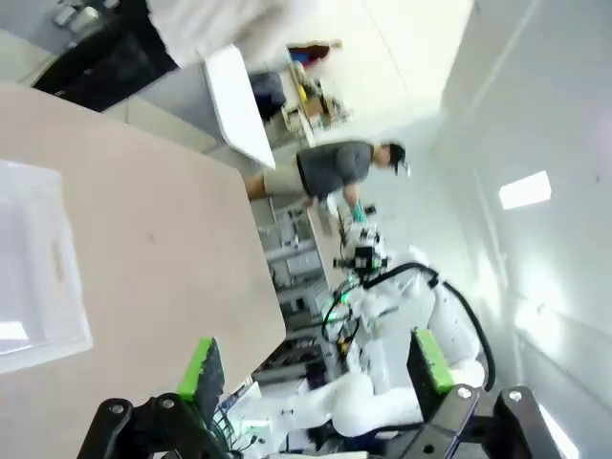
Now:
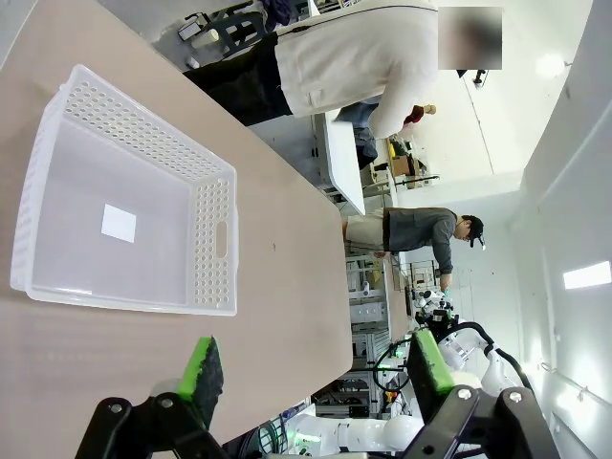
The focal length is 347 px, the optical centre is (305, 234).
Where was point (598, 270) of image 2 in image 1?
[534, 183]
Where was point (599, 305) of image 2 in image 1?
[541, 218]
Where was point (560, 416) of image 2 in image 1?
[523, 335]
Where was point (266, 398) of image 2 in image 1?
hidden
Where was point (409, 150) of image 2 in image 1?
[320, 90]
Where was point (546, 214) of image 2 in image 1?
[471, 134]
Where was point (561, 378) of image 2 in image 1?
[516, 296]
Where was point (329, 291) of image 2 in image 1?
[237, 265]
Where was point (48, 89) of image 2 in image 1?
out of view
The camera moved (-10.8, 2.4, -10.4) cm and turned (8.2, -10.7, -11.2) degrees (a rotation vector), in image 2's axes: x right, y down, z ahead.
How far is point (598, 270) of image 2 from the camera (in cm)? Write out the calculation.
Same point in image 1: (534, 183)
Lens distortion: too large to triangulate
Depth ≈ 225.9 cm
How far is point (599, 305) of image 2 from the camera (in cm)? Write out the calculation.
Same point in image 1: (541, 218)
Lens distortion: too large to triangulate
Depth ≈ 221.0 cm
